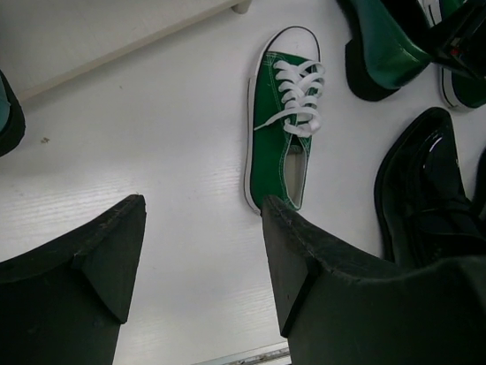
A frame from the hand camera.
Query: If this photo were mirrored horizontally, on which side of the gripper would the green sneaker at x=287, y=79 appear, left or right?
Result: Left
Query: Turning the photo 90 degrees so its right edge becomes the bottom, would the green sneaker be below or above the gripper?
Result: Below
